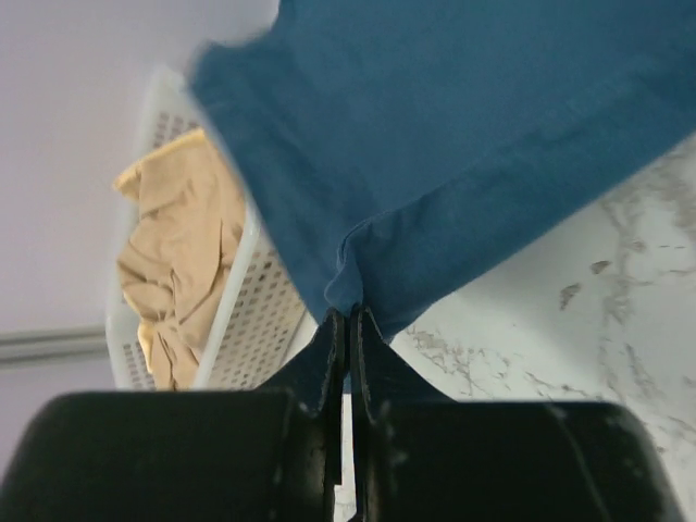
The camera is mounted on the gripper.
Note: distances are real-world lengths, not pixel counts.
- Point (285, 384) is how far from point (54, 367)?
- 21.5 in
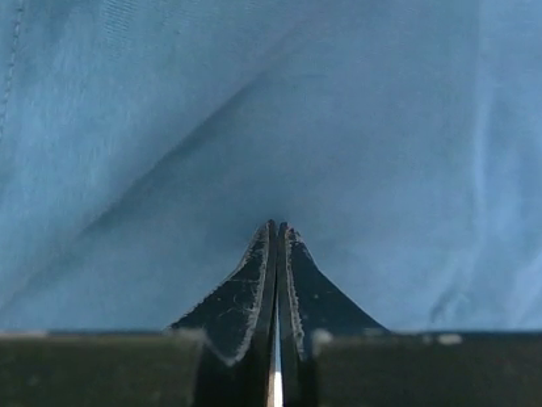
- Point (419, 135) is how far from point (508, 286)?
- 3.9 in
